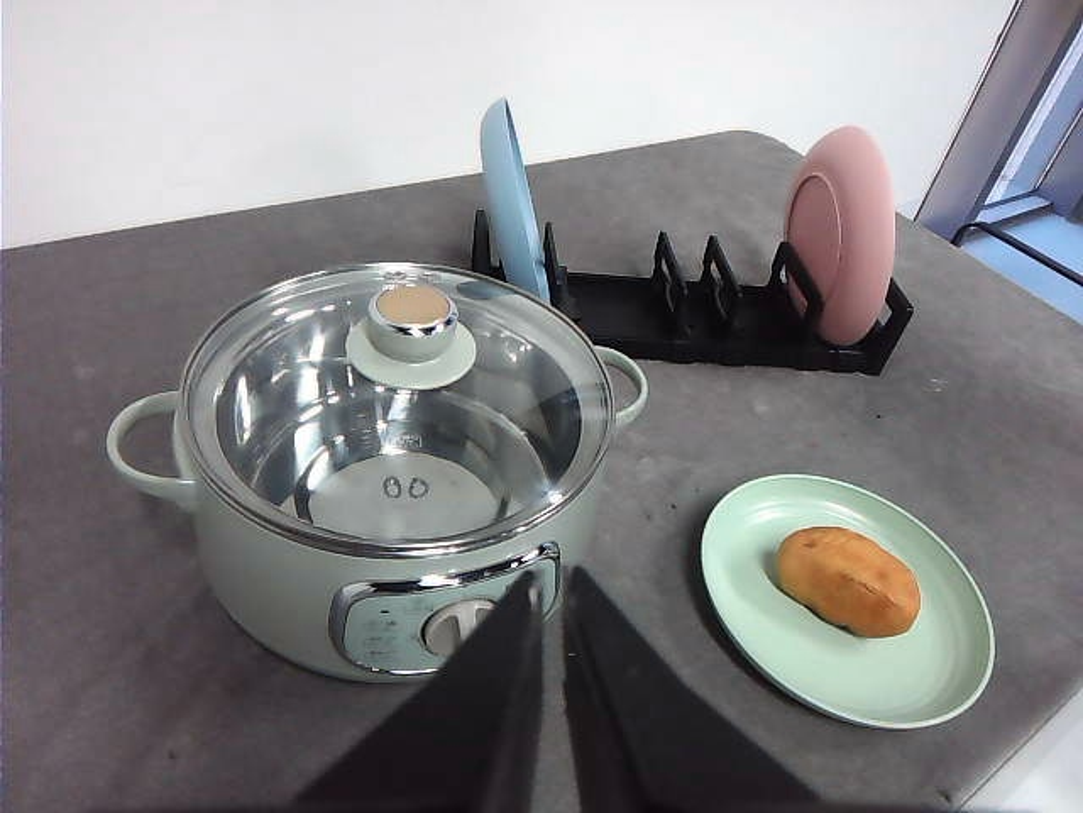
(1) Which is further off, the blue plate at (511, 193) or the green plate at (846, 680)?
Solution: the blue plate
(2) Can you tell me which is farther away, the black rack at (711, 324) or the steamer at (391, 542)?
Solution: the black rack
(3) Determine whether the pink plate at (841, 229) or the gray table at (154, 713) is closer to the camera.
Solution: the gray table
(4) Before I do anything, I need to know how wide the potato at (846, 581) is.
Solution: 0.063m
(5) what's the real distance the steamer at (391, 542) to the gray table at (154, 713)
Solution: 0.190m
